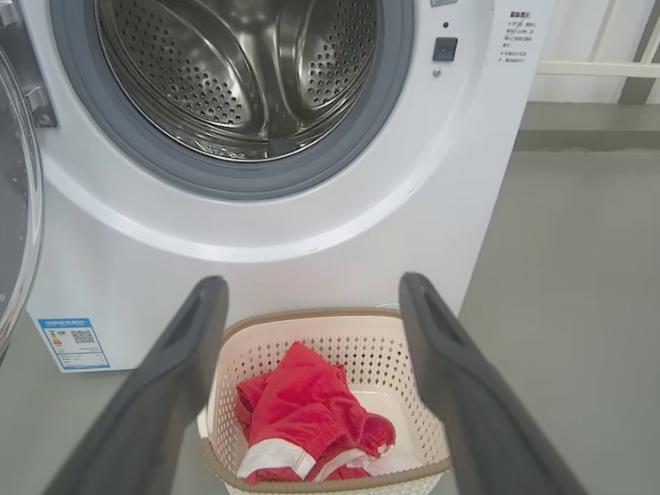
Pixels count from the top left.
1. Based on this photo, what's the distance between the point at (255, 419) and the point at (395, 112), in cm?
36.9 centimeters
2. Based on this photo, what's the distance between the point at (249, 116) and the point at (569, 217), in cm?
75.4 centimeters
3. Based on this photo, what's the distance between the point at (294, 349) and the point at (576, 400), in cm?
41.2 centimeters
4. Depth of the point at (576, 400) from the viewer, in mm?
640 millimeters
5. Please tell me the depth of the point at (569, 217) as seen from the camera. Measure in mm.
1010 millimeters
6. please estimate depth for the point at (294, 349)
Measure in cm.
56.0 centimeters
